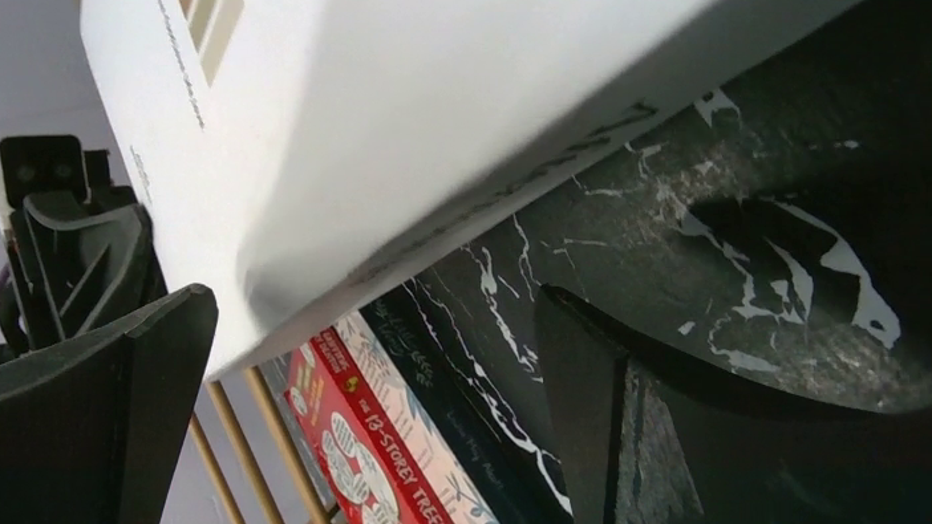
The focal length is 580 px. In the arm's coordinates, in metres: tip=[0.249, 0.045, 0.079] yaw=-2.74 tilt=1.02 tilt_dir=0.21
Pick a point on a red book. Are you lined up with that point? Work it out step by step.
Red book: at (393, 508)
Going straight down, the gripper lands at: (370, 298)
Gap right in the picture ≈ -0.032 m (measured parallel to the ground, though from here the point appears right of the landing spot)
Gap up in the picture ≈ -0.220 m
Picture right, in the arm's axes = (cos(yaw), sin(yaw)) = (cos(-2.74), sin(-2.74)) = (-0.920, -0.391)
Picture up, in the arm's axes = (-sin(yaw), cos(yaw)) = (0.391, -0.920)
Move = gap right × picture right + gap up × picture up = -0.032 × (-0.920, -0.391) + (-0.220) × (0.391, -0.920) = (-0.057, 0.215) m
New position = tip + move = (0.249, 0.045) + (-0.057, 0.215) = (0.192, 0.260) m
Distance to move = √((-0.057)² + 0.215²) = 0.222 m
Lined up (within 0.02 m)? 0.222 ≥ 0.02, so no
